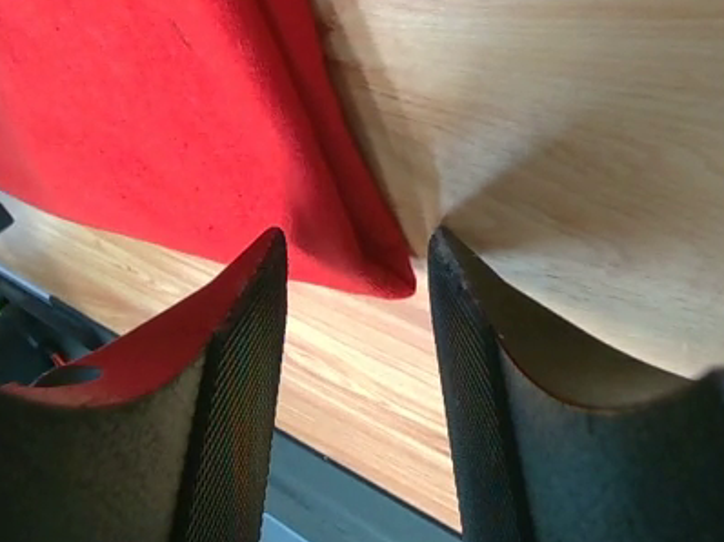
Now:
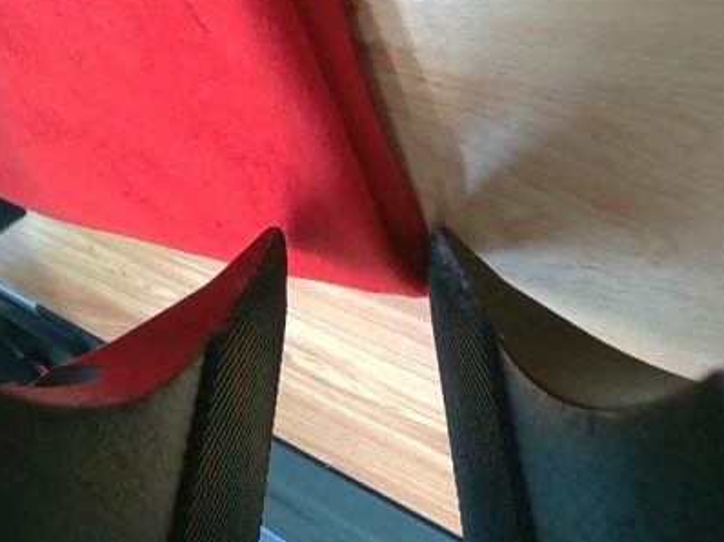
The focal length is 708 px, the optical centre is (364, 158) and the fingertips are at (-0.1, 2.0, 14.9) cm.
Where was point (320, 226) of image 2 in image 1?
[299, 232]
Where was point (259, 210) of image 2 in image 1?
[246, 215]
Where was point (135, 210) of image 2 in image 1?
[133, 211]
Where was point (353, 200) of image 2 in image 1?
[328, 209]
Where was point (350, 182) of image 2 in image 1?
[324, 192]
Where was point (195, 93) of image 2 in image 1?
[184, 105]
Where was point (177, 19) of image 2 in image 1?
[164, 36]
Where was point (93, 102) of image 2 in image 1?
[91, 110]
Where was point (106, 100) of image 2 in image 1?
[103, 109]
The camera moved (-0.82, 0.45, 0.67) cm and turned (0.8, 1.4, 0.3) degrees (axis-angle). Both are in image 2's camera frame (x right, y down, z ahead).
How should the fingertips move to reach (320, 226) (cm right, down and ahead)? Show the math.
Same point in image 1: (299, 232)
Lens distortion: small
With the camera's turn undone = (299, 232) rotated by (-0.8, -1.4, -0.3) degrees = (282, 243)
Shift in x = 282 − 320 = -38 px
Pixels from centre = 282 − 364 = -82 px
Depth = (focal length × move right − pixels from centre × move ahead) / shift = (708 × (-0.82) − (-82) × 0.67) / (-38) = (-580.56 − (-54.94)) / (-38) = -525.62 / (-38) = 13.8 cm
Right of the camera = (x − centre x) × depth / focal length = (320 − 364) × 13.8 / 708 = -0.9 cm
Down from the camera = (y − centre y) × depth / focal length = (226 − 158) × 13.8 / 708 = 1.3 cm
From the fingertips = (right, down, depth) − fingertips = (-0.9, 1.3, 13.8) − (-0.1, 2.0, 14.9) = (-0.8, -0.7, -1.1) cm
Between the fingers? maybe
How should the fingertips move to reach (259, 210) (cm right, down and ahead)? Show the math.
Same point in image 1: (246, 215)
Lens distortion: small
With the camera's turn undone = (246, 215) rotated by (-0.8, -1.4, -0.3) degrees = (228, 226)
Shift in x = 228 − 259 = -31 px
Pixels from centre = 228 − 364 = -136 px
Depth = (focal length × move right − pixels from centre × move ahead) / shift = (708 × (-0.82) − (-136) × 0.67) / (-31) = (-580.56 − (-91.12)) / (-31) = -489.44 / (-31) = 15.8 cm
Right of the camera = (x − centre x) × depth / focal length = (259 − 364) × 15.8 / 708 = -2.3 cm
Down from the camera = (y − centre y) × depth / focal length = (210 − 158) × 15.8 / 708 = 1.2 cm
From the fingertips = (right, down, depth) − fingertips = (-2.3, 1.2, 15.8) − (-0.1, 2.0, 14.9) = (-2.2, -0.8, 0.9) cm
Between the fingers? maybe
